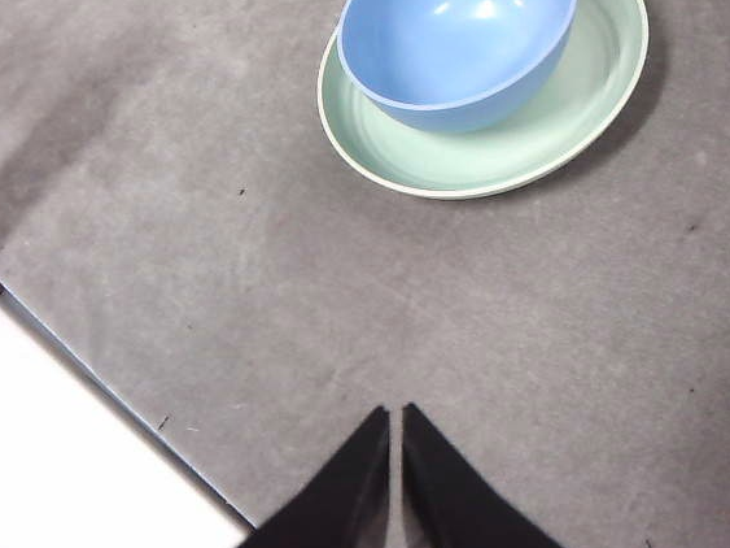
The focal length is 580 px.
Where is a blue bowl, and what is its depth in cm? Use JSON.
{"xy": [447, 51], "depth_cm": 37.9}
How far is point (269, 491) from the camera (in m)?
0.315
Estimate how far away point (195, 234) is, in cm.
39.9
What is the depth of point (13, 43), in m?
0.555
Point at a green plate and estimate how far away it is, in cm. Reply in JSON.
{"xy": [499, 159], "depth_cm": 34.4}
